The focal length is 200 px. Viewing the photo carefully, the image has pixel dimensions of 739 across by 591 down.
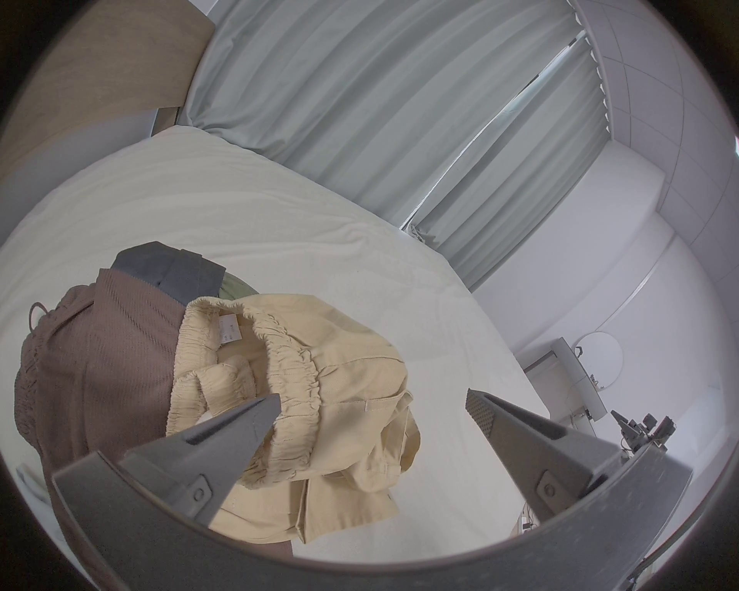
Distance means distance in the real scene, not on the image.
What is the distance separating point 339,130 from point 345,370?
1.093 m

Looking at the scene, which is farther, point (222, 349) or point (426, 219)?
point (426, 219)

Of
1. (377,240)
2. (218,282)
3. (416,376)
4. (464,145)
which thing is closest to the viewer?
(218,282)

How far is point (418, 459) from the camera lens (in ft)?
0.835

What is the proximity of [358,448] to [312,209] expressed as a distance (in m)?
0.690

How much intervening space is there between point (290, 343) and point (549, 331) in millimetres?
2667

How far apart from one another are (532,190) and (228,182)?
209.3 cm

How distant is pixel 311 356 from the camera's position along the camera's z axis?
0.121 metres

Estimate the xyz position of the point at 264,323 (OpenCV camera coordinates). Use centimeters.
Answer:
(-7.0, 1.9, 12.4)

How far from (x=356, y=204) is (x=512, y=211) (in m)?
1.367

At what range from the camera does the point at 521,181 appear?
4.064 feet

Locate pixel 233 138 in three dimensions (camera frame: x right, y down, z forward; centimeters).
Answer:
(-61.4, -71.2, 63.9)

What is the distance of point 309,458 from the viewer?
96 mm

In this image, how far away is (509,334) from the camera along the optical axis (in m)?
1.921

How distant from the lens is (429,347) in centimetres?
49.1

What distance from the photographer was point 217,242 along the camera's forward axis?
11.39 inches

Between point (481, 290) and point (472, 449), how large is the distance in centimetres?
214.0

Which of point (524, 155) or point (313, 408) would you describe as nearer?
point (313, 408)

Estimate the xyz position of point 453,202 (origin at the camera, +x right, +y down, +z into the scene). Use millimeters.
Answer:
(588, -655, 1260)

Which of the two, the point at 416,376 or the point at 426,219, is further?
the point at 426,219

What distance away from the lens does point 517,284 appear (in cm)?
185.4

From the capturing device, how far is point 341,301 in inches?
15.92

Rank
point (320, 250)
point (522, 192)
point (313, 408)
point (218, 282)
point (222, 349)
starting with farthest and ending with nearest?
1. point (522, 192)
2. point (320, 250)
3. point (218, 282)
4. point (222, 349)
5. point (313, 408)
